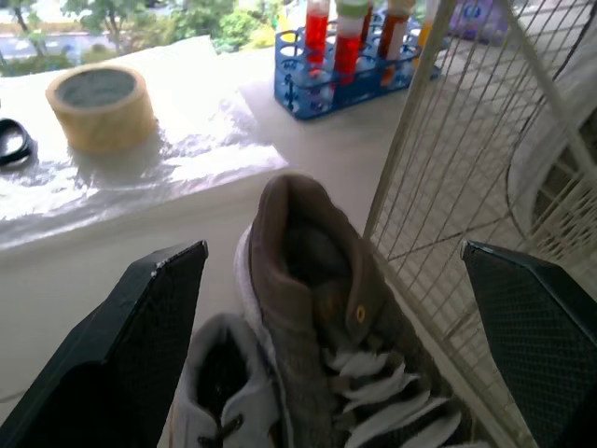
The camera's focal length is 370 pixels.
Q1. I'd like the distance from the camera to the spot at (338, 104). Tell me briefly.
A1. From where the picture was taken, the spot at (338, 104) is about 449 millimeters away.

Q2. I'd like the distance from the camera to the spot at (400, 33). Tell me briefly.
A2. From where the picture was taken, the spot at (400, 33) is about 423 millimeters away.

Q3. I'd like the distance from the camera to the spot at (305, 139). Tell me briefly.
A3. From where the picture was taken, the spot at (305, 139) is about 409 millimeters away.

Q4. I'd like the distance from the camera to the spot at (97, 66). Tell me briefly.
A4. From where the picture was taken, the spot at (97, 66) is about 398 millimeters away.

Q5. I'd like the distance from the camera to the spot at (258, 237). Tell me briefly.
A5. From where the picture was taken, the spot at (258, 237) is about 220 millimeters away.

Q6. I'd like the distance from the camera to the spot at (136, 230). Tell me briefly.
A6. From where the picture was taken, the spot at (136, 230) is about 309 millimeters away.

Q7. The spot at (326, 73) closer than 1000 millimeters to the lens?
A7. yep

